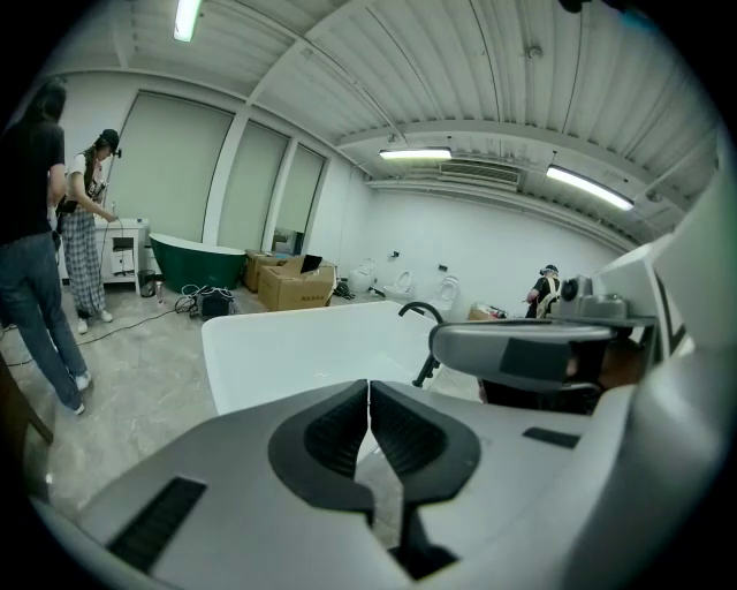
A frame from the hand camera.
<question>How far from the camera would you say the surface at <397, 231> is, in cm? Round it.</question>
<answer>388 cm</answer>
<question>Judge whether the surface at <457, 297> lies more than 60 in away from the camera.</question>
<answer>yes</answer>
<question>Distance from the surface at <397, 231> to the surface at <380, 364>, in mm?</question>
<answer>3247 mm</answer>
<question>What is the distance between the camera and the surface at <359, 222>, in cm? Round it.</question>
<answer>425 cm</answer>
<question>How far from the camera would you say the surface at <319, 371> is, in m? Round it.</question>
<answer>1.12 m</answer>
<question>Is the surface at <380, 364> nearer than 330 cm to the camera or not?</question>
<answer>yes</answer>
